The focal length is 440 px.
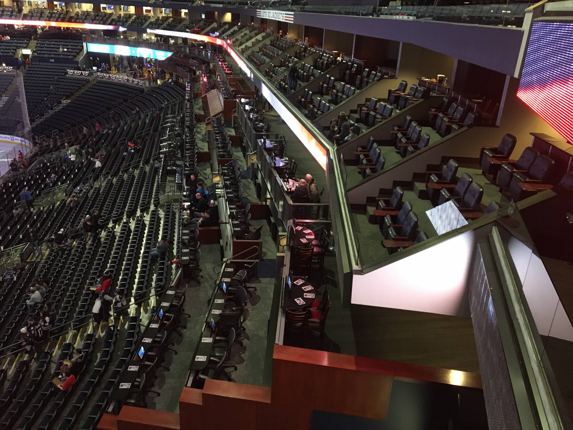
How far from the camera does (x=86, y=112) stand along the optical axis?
29.2m

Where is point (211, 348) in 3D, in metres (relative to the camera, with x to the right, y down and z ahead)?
(-1.03, 1.84, 6.12)

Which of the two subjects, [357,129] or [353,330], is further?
[357,129]

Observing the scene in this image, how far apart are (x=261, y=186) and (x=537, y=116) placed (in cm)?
604

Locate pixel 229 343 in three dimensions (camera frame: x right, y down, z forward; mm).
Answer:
(-766, 1730, 5969)

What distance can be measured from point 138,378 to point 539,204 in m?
5.50

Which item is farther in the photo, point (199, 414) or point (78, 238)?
point (78, 238)

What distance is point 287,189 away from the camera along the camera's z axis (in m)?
8.20

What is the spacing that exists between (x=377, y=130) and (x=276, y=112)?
22.3ft

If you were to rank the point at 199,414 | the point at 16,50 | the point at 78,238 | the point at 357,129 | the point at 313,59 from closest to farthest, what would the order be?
the point at 199,414, the point at 357,129, the point at 78,238, the point at 313,59, the point at 16,50

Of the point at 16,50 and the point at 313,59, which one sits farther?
the point at 16,50

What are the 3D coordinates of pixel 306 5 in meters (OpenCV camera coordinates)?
(0.85, -8.72, 18.48)

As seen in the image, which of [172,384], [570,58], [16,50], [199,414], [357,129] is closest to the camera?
[570,58]

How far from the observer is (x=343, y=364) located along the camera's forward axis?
4.83 meters

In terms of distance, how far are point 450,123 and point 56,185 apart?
15.7 metres

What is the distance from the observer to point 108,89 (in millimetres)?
31578

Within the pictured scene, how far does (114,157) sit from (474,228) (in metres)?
17.7

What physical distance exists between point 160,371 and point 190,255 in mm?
2585

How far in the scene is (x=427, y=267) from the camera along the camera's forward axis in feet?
15.1

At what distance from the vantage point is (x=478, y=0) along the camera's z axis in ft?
28.3

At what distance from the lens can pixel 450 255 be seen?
4.48 meters

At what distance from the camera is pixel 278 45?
20.7 meters

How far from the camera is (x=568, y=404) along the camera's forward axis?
2.24 m
